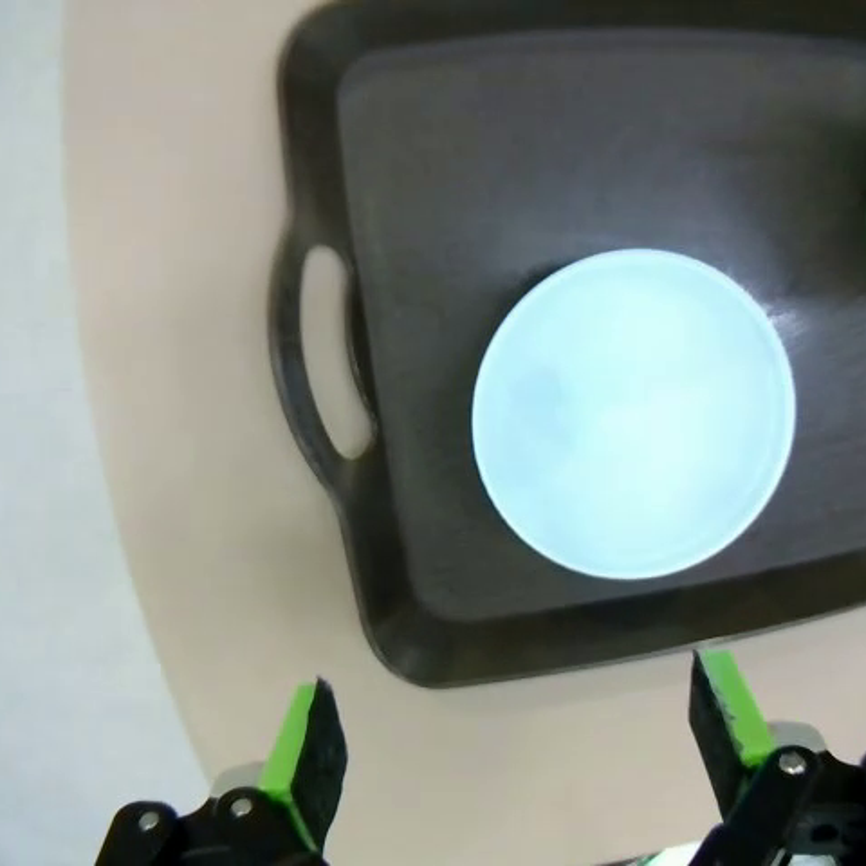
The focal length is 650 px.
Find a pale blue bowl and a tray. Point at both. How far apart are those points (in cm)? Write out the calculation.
Pale blue bowl: at (632, 424), depth ≈ 25.9 cm
Tray: at (475, 145), depth ≈ 24.7 cm
Offset in the image plane ≈ 13.0 cm
Depth offset = 25.9 - 24.7 = 1.2 cm
Straight-line distance = √(offset in the image plane² + depth offset²) = √(13.0² + 1.2²) = 13.1 cm
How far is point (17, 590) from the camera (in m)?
0.276
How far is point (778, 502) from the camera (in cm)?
29.4
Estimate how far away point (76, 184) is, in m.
0.226
